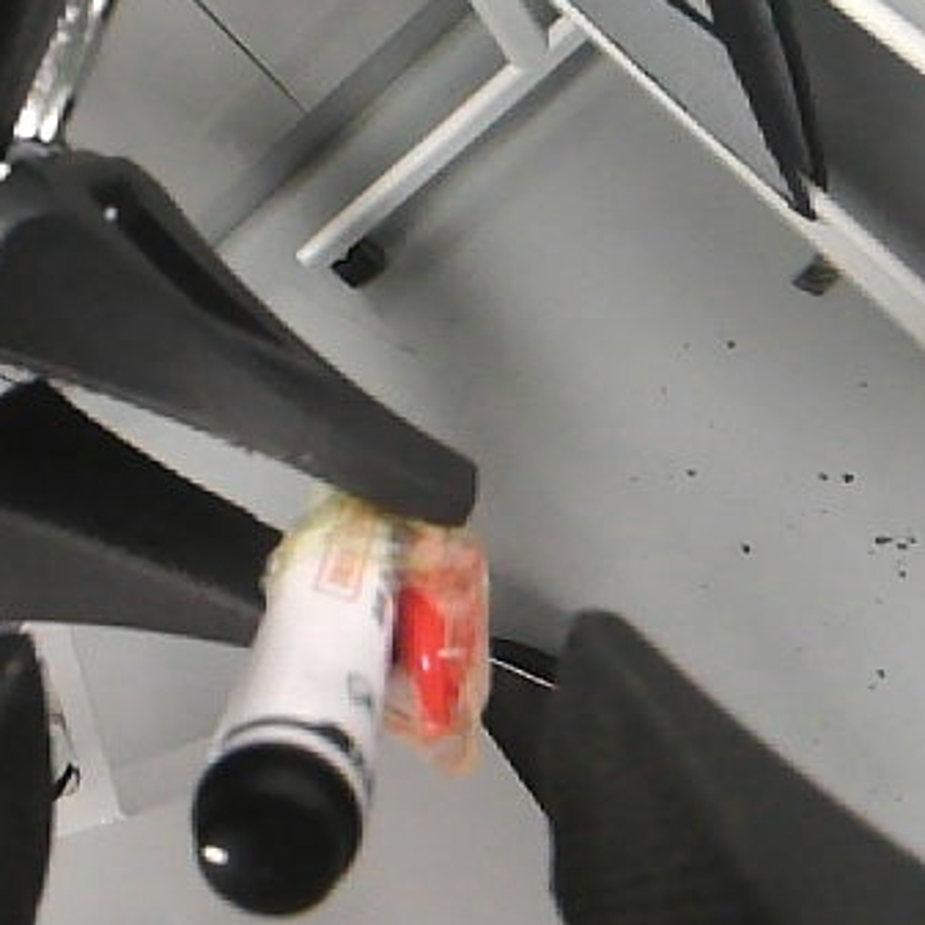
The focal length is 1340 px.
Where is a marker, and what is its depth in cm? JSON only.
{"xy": [281, 802], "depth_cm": 11.3}
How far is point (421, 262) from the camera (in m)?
1.32
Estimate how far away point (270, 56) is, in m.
1.23
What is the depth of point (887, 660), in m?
1.02
